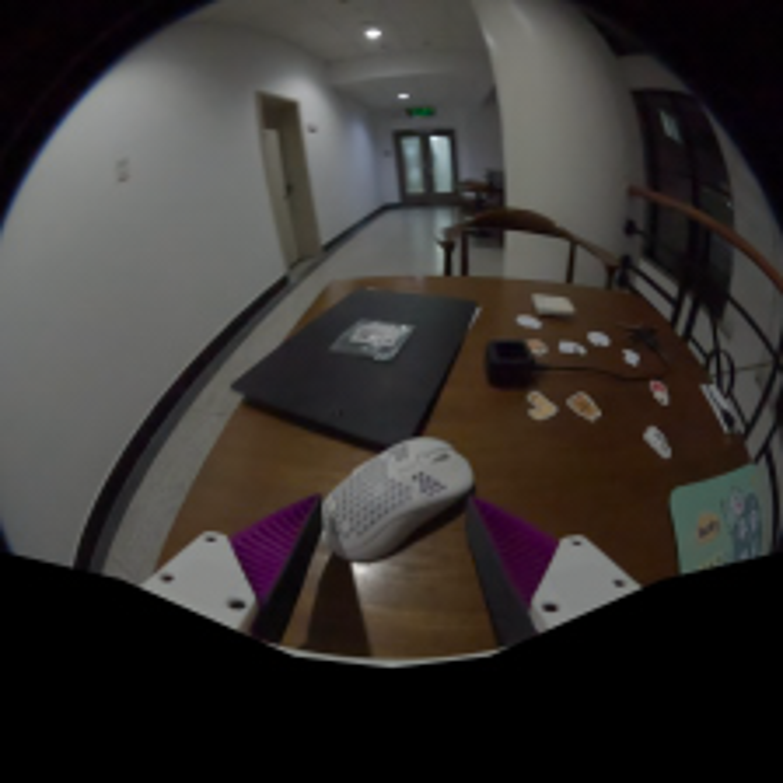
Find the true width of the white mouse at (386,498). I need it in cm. 5.7 cm
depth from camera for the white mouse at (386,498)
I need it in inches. 7.6 in
